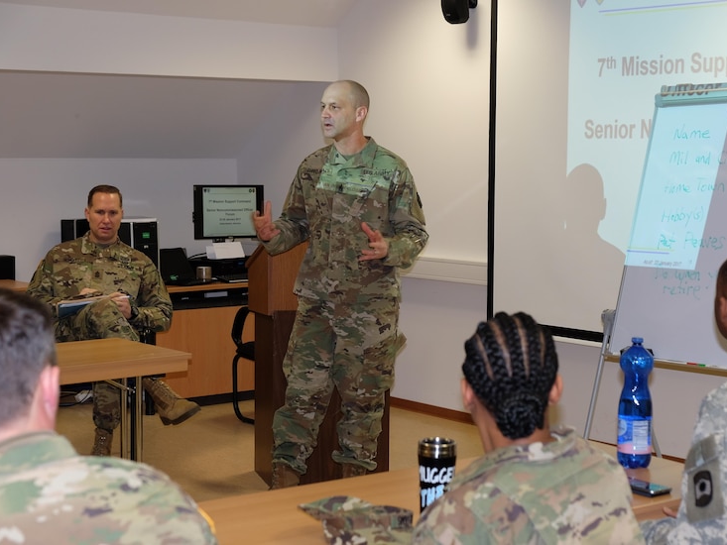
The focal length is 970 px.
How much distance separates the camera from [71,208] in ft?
22.3

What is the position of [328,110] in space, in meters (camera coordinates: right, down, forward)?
(-0.14, -0.66, 3.96)

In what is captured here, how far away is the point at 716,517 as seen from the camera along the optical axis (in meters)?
1.82

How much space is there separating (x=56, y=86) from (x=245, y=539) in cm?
488

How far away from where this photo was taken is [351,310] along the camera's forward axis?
3938mm

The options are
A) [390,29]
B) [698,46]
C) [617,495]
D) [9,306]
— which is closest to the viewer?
[9,306]

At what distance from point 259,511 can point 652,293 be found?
1.85 meters

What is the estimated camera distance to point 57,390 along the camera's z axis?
1223 millimetres

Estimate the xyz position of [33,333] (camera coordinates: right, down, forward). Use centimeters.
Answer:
(-40, 7, 119)

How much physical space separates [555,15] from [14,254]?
392cm

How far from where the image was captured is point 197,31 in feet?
20.1

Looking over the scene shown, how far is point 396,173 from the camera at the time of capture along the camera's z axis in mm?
3983

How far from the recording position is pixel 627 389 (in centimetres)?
256

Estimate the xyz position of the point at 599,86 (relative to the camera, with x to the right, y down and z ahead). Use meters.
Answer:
(1.08, -0.85, 4.42)

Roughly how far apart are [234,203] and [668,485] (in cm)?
494

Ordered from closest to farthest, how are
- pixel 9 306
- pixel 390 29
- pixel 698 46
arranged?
pixel 9 306, pixel 698 46, pixel 390 29

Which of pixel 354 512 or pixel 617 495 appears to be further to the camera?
pixel 354 512

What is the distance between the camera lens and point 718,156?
3.24 meters

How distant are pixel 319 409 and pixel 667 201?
5.36 feet

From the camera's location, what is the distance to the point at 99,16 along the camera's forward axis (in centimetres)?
576

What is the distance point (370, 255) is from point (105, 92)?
3238 mm

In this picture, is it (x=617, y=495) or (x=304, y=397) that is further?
(x=304, y=397)

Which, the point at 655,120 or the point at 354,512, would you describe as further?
the point at 655,120
